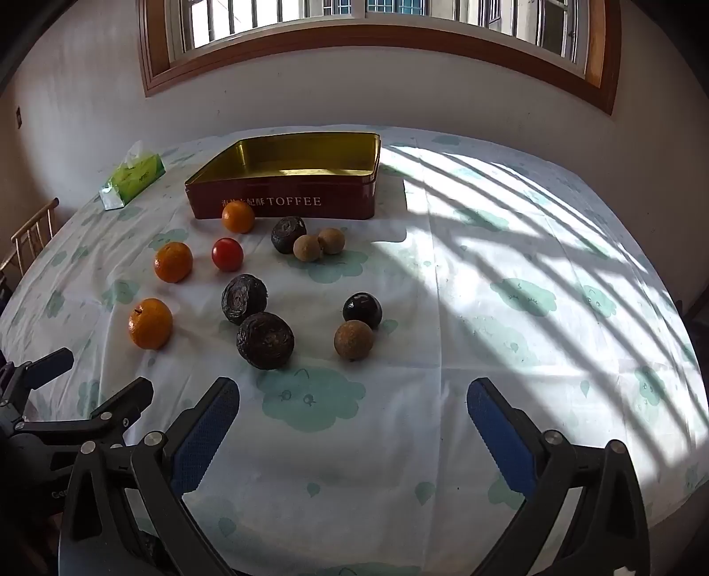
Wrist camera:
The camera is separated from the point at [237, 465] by 13 cm.
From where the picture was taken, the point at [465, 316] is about 20 cm away.
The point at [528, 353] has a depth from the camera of 17 cm.
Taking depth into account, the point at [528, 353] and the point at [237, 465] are 22 cm apart.
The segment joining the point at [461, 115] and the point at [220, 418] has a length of 80 cm.
